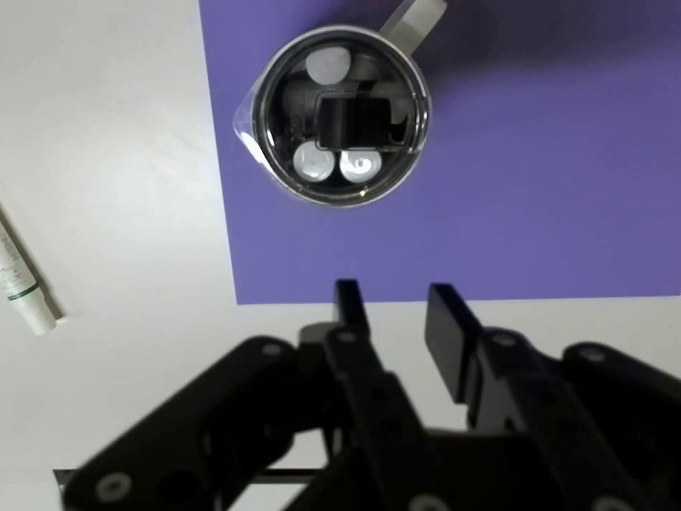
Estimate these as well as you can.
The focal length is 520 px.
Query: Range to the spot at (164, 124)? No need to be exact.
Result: 0.34 m
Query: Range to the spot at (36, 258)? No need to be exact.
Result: 0.38 m
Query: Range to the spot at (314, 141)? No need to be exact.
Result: 0.26 m
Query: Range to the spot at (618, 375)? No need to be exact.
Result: 0.12 m
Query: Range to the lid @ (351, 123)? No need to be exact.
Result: 0.25 m
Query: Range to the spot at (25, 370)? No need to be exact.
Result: 0.43 m
